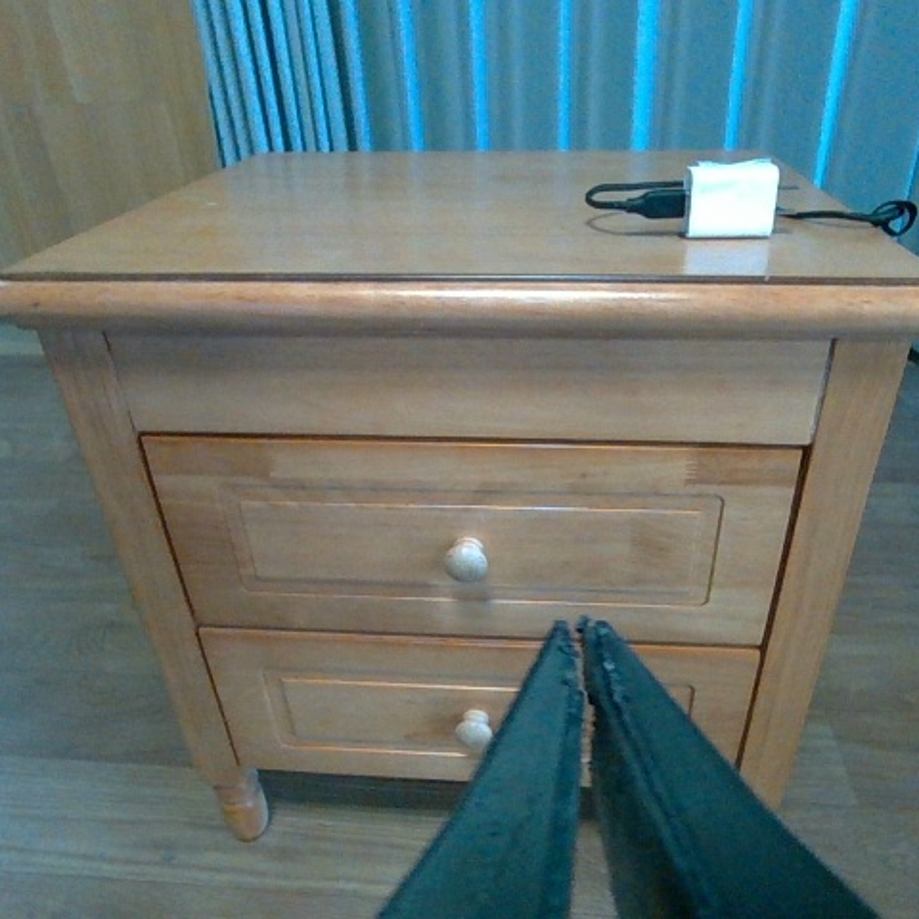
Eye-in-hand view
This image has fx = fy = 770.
- If the pale knob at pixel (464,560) tows the white charger block at pixel (732,196) behind it, which way is the pair heading in the image, left or right?
(A) right
(B) left
- B
- In top-left-origin pixel coordinates, is the y of the pale knob minus the y of the white charger block at pixel (732,196) positive or negative?
(A) positive
(B) negative
- A
- Imagine showing someone this image flipped left-to-right; which object would they see farther right, the white charger block at pixel (732,196) or the pale knob?
(A) the pale knob
(B) the white charger block
- A
